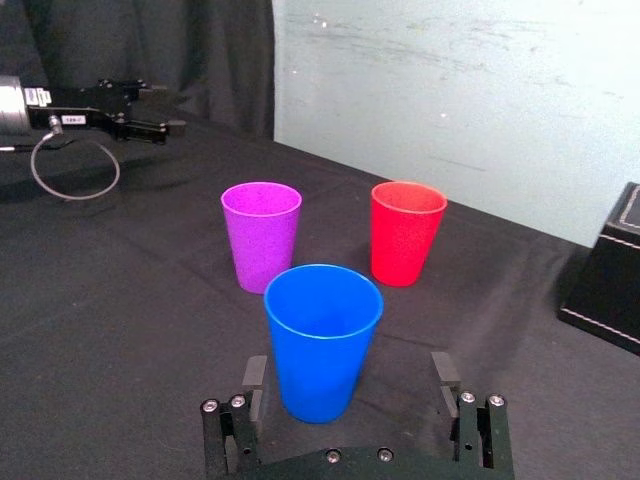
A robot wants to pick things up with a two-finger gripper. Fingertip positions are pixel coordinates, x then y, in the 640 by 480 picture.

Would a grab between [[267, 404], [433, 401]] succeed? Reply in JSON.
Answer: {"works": false, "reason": "slips"}

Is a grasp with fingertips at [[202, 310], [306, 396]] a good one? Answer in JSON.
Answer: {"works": false, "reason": "slips"}

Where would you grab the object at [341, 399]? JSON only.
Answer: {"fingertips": [[245, 330], [393, 344]]}

